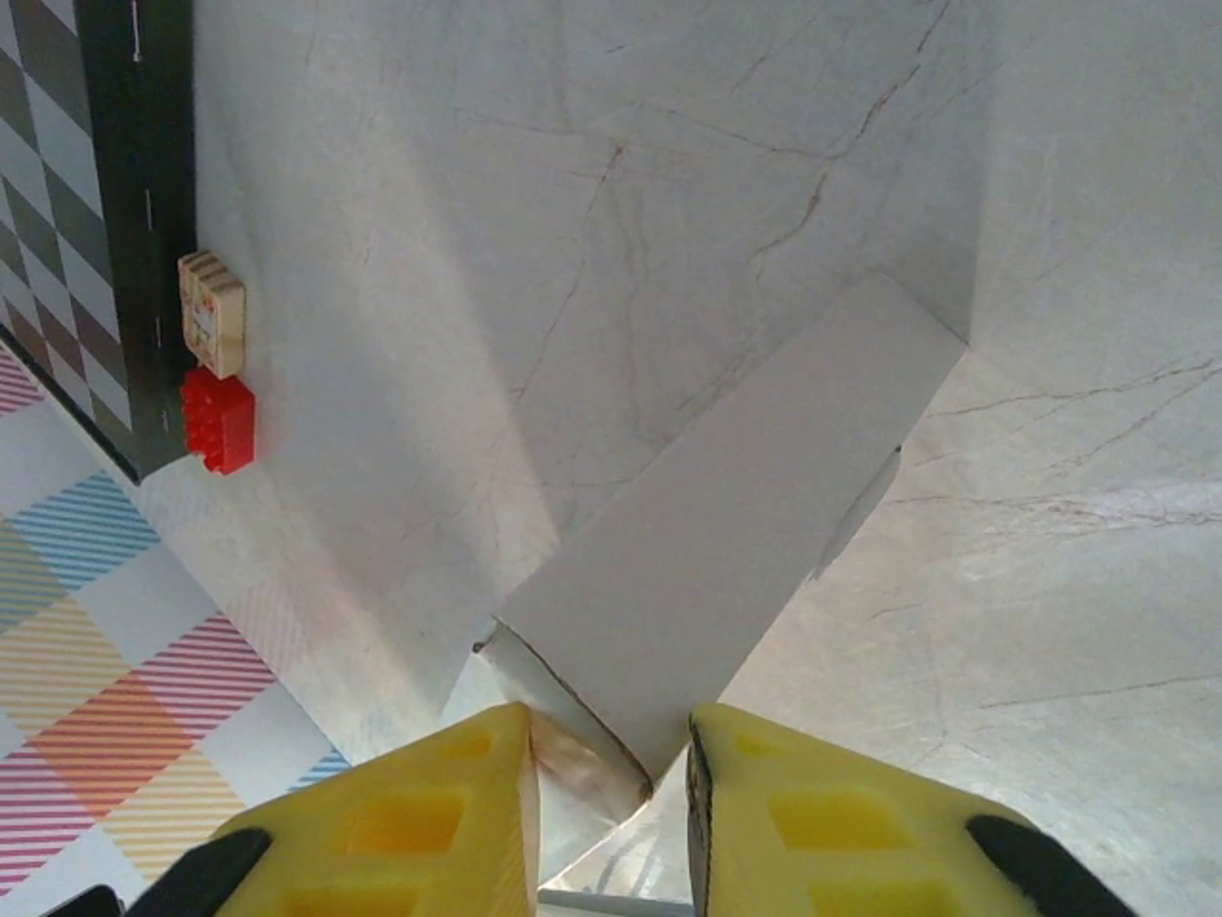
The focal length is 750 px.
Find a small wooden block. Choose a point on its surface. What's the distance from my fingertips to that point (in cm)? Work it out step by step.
Where the fingertips would meet: pixel (614, 744), depth ≈ 9.3 cm
Small wooden block: pixel (210, 287), depth ≈ 33.9 cm
Ahead = object depth - fingertip depth = 33.9 - 9.3 = 24.6 cm
Right of the fingertips ≈ -17.9 cm
Down from the fingertips ≈ -11.4 cm
Distance = sqrt(ahead^2 + right^2 + down^2) = sqrt(24.6^2 + (-17.9)^2 + (-11.4)^2) = 32.5 cm
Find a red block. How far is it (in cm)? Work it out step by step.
Pixel: (218, 405)
Edge pixels: (184, 420), (252, 420)
Apparent span = 252 - 184 = 68 px
Physical span ≈ 3.7 cm
Distance = focal length * physical span / apparent span = 750 * 3.7 / 68 = 40.8 cm
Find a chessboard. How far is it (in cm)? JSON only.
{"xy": [96, 195], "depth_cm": 29.5}
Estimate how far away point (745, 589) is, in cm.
10.7
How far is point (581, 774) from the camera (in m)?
0.10
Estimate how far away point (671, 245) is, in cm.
20.0
